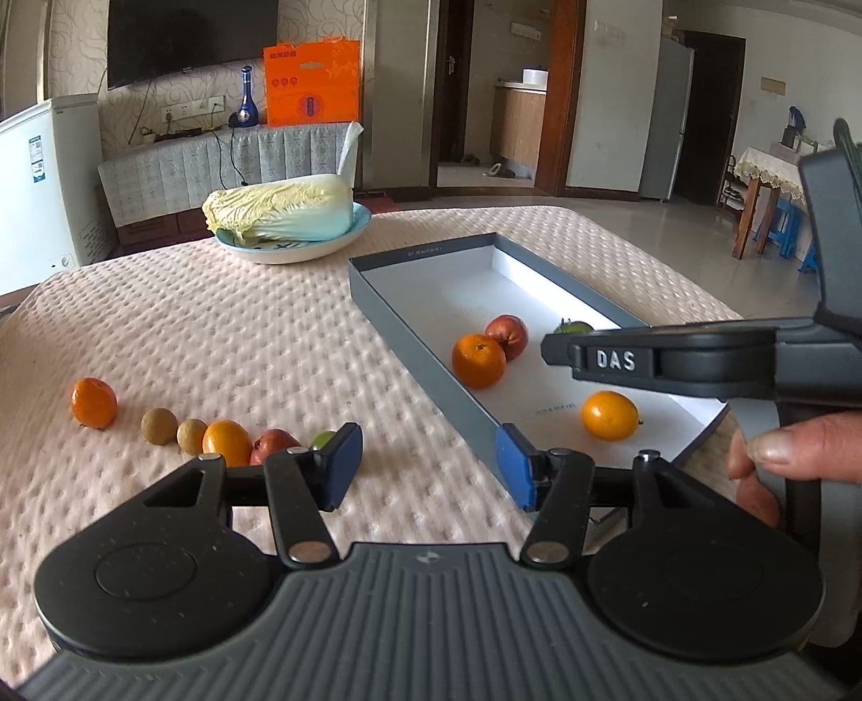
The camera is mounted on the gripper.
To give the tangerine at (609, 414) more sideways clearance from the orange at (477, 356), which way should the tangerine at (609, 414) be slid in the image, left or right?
right
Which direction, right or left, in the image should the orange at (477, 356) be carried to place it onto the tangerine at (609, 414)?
right
